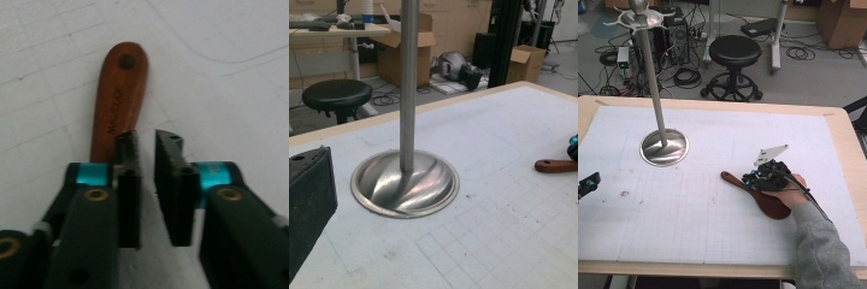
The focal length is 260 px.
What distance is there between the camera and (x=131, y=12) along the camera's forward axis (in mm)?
159

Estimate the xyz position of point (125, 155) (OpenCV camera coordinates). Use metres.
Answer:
(-0.006, 0.004, 0.082)

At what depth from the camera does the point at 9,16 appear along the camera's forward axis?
0.153 meters

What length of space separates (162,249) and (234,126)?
0.065 m

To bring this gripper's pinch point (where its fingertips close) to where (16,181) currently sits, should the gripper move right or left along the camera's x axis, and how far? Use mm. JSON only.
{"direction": "left", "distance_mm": 55}

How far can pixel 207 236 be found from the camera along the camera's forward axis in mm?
70

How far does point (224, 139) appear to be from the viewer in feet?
0.407

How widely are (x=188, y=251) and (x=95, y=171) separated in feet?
0.167

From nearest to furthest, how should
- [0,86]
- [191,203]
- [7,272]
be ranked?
[7,272]
[191,203]
[0,86]

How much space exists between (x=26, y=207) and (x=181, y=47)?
115 millimetres

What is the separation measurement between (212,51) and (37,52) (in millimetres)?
97

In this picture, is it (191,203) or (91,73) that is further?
(91,73)

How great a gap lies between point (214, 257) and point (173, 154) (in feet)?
0.100

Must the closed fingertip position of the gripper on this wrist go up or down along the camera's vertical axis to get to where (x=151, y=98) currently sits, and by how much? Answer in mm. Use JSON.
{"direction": "up", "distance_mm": 32}

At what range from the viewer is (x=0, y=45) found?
0.466 feet

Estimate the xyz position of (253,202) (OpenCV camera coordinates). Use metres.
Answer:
(0.027, 0.015, 0.068)

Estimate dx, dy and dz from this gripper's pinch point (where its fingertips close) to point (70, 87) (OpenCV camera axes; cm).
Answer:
(-3.6, -3.8, 1.9)

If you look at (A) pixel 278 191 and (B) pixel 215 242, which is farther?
(A) pixel 278 191

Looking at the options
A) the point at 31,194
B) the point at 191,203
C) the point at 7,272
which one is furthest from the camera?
the point at 31,194

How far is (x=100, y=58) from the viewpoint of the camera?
0.142 metres

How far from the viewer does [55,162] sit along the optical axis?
117 millimetres

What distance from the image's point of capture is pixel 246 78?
141 mm

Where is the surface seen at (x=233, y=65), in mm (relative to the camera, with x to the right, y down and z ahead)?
(47, -42, 144)

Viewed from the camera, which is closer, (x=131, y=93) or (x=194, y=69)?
(x=131, y=93)

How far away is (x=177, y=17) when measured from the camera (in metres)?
0.160

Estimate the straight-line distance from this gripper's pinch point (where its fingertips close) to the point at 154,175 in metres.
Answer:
0.019

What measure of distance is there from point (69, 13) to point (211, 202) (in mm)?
144
